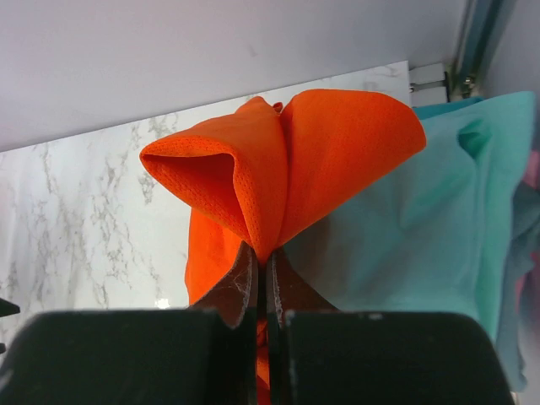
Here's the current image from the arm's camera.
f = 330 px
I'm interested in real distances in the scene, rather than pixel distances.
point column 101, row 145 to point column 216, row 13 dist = 0.343 m
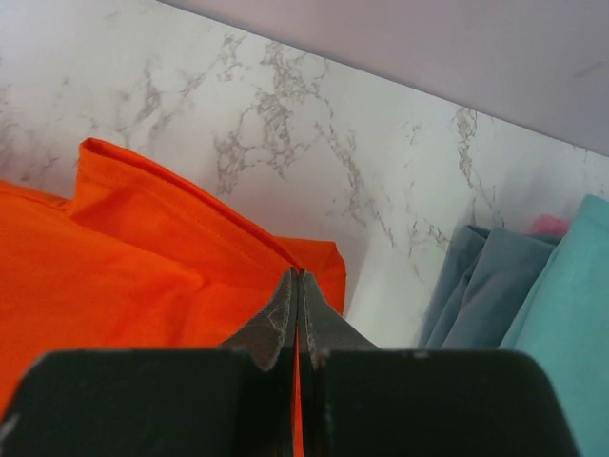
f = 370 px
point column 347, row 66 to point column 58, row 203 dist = 0.251 m
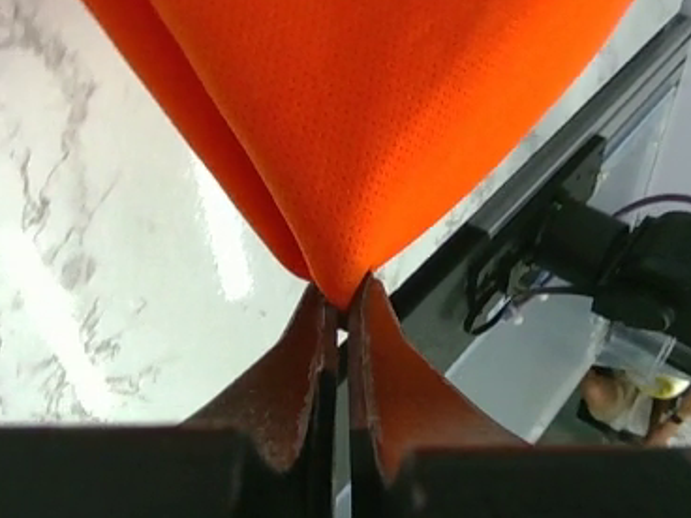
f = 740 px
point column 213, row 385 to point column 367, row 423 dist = 0.273 m
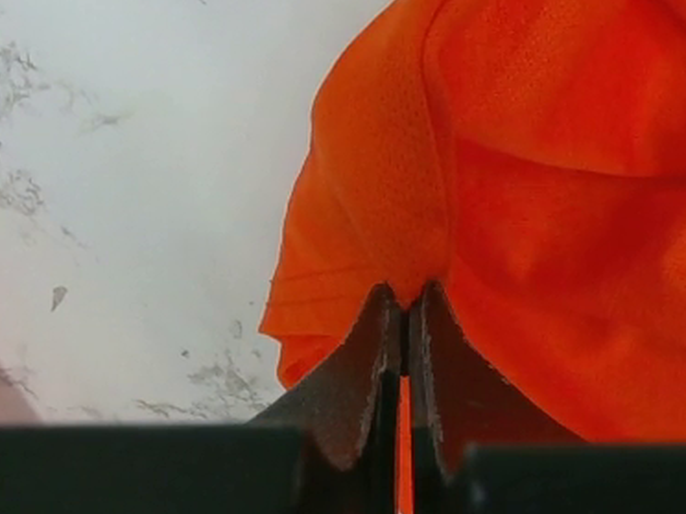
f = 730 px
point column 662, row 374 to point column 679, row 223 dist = 0.042 m
